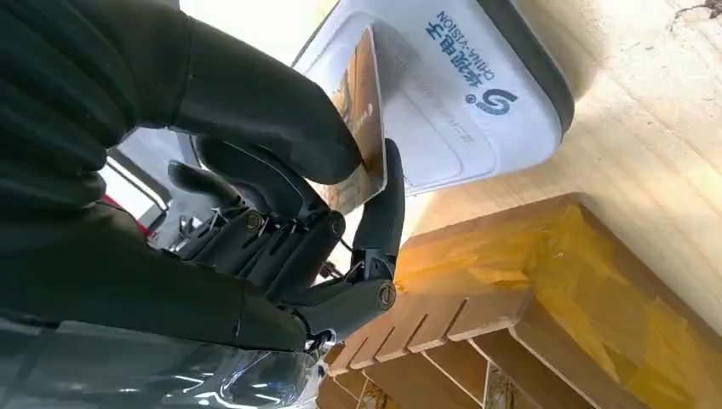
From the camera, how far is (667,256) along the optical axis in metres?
0.17

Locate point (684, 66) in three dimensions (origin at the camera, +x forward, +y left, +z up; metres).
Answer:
(0.107, -0.095, 0.041)

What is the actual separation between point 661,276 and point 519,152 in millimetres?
114

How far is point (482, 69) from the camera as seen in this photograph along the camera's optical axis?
0.382 ft

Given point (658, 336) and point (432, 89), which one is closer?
point (432, 89)

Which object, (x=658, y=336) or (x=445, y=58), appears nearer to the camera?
(x=445, y=58)

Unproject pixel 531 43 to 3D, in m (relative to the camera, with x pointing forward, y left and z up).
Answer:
(0.116, -0.054, 0.052)

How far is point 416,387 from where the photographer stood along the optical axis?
214 millimetres

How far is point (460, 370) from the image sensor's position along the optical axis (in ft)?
0.58

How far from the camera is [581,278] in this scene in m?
0.16

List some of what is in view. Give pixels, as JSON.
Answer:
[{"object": "gold-printed card", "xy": [362, 118]}]

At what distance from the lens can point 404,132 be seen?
0.513 feet

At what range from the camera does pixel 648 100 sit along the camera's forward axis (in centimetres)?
12.0

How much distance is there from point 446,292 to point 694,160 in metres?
0.11

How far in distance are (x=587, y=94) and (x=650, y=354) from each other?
128 millimetres

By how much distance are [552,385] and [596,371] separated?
0.062 feet

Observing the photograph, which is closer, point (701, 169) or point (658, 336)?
point (701, 169)

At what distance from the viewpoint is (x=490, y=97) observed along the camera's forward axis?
12.3 centimetres
